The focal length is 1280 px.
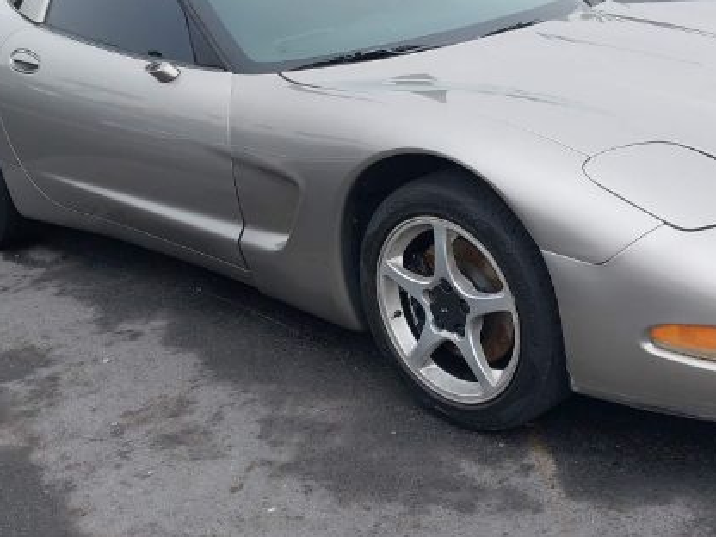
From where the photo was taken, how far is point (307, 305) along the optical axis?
12.9 feet

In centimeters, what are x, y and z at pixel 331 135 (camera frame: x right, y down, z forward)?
(-8, -38, 362)

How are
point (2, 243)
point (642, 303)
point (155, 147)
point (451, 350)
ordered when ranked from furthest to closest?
point (2, 243)
point (155, 147)
point (451, 350)
point (642, 303)

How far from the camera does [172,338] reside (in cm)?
443

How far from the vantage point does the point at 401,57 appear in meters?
3.92

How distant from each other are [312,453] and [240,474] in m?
0.20

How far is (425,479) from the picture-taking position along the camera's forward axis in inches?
131

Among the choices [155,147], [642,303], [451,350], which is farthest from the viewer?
[155,147]

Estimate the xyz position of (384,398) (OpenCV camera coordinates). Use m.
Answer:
(0.08, 0.38, 3.79)

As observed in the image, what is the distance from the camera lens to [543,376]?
3.22m

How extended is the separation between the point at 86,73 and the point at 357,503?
2.05m

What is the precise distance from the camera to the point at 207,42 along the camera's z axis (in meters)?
4.13

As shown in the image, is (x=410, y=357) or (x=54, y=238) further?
(x=54, y=238)

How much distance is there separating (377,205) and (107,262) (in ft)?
6.39

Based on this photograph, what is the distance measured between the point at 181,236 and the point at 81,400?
2.02 ft

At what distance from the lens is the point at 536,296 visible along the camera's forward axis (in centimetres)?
314

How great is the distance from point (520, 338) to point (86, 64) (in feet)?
6.97

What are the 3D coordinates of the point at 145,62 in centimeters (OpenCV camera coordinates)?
(-72, -69, 432)

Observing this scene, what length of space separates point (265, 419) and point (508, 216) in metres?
1.02

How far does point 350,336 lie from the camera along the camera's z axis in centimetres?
424

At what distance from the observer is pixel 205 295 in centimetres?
477

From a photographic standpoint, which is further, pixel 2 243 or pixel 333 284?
pixel 2 243

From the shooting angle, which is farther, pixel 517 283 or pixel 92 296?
pixel 92 296
